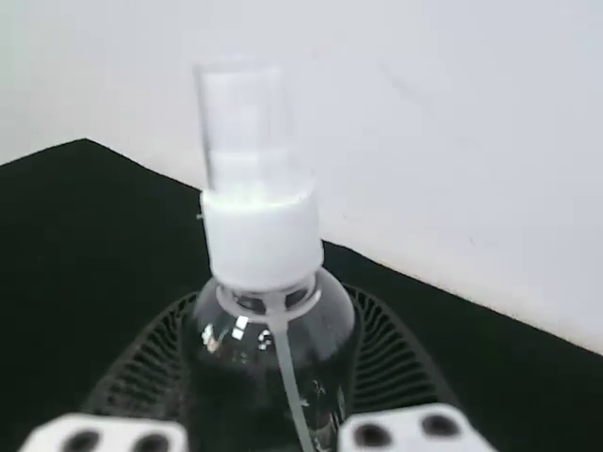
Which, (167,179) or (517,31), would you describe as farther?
(167,179)

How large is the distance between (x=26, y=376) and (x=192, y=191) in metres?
0.170

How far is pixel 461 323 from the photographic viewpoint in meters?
0.237

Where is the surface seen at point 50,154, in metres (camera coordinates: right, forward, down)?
(-0.206, 0.361, -0.056)

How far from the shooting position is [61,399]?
0.592 ft

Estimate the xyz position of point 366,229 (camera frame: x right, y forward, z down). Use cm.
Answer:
(4.9, 29.4, 0.5)

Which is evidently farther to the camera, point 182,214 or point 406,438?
point 182,214

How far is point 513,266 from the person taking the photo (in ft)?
0.824

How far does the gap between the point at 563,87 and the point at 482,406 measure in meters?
0.158

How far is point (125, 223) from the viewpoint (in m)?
0.288

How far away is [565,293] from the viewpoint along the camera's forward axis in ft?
0.789

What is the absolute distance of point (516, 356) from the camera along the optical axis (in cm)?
22.0

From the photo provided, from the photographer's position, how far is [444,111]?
243 millimetres

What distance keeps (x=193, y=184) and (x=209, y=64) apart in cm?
10.1

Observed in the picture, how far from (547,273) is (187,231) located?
0.720 feet

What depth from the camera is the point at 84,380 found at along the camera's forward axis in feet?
0.619

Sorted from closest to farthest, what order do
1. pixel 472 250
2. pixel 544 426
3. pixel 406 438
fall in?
pixel 406 438
pixel 544 426
pixel 472 250

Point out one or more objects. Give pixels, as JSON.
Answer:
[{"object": "capped bottle", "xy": [269, 311]}]
